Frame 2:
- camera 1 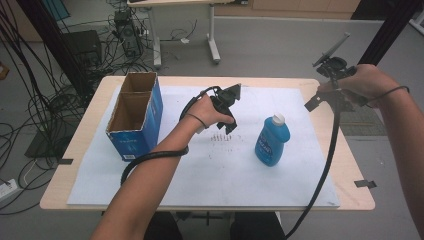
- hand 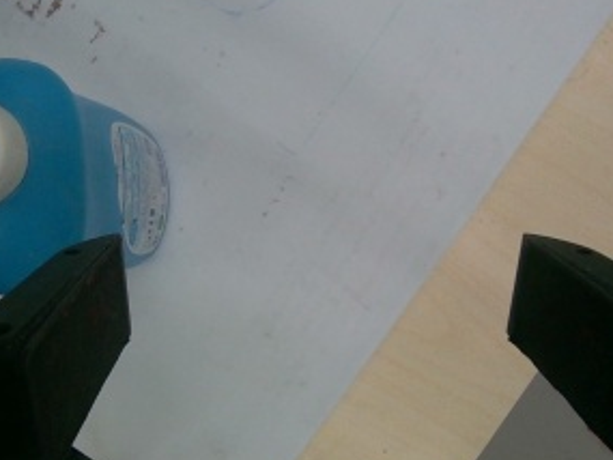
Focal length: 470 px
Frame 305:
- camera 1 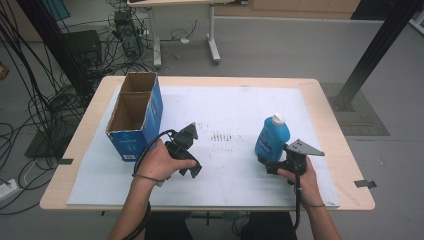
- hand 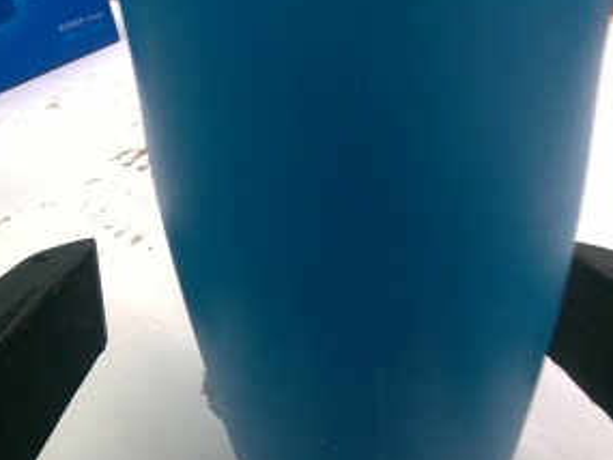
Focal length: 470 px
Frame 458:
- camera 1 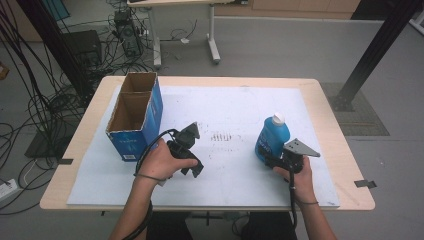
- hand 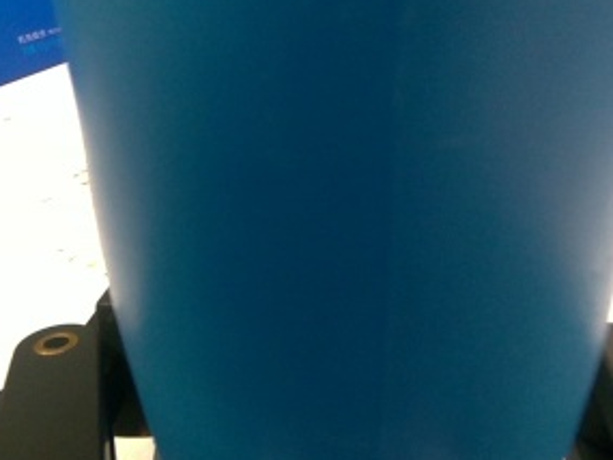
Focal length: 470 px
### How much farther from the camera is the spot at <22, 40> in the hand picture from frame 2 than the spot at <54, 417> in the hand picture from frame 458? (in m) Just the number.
0.242

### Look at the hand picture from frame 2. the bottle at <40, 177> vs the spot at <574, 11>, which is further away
spot at <574, 11>

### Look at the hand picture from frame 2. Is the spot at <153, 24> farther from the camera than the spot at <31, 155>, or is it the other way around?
spot at <153, 24>

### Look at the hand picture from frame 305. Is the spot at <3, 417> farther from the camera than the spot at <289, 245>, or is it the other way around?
spot at <3, 417>

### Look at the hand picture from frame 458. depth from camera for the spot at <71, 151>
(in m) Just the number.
0.259

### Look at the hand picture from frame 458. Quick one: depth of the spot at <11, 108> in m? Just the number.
0.323

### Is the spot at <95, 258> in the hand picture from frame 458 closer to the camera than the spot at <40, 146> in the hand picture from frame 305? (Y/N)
Y

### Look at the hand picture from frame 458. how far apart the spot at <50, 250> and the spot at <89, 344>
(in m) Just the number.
0.132

